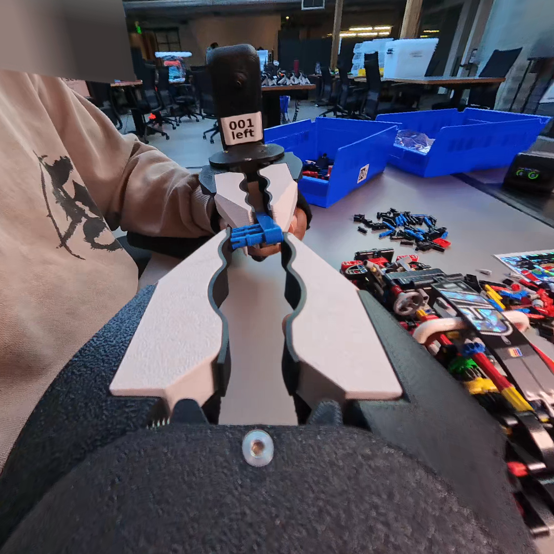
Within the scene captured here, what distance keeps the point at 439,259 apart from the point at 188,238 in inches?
12.89

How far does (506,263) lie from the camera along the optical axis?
1.143 ft

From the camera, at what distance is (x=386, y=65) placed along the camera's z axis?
3.497 meters

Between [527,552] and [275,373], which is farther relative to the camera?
[275,373]

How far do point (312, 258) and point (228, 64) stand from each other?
0.201 metres

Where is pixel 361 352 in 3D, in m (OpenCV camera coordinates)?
(0.022, 0.019, 0.075)

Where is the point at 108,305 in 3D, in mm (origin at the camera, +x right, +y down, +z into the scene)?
(-163, 26, 253)

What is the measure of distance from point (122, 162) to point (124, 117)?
5597 millimetres

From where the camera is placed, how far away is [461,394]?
0.222ft

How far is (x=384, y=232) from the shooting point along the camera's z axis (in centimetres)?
40.0

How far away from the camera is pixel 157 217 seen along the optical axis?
35.2cm

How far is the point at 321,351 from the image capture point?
0.075 metres

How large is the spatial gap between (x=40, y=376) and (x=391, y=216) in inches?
18.58

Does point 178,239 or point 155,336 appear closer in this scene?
point 155,336

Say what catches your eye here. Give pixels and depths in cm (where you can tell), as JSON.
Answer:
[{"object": "half-built car chassis", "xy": [453, 313]}, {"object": "grey worktop", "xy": [338, 215], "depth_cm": 45.7}]

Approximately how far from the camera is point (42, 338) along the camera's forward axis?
19.1 centimetres

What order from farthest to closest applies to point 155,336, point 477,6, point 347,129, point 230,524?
point 477,6 > point 347,129 > point 155,336 > point 230,524

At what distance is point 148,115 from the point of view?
4485 millimetres
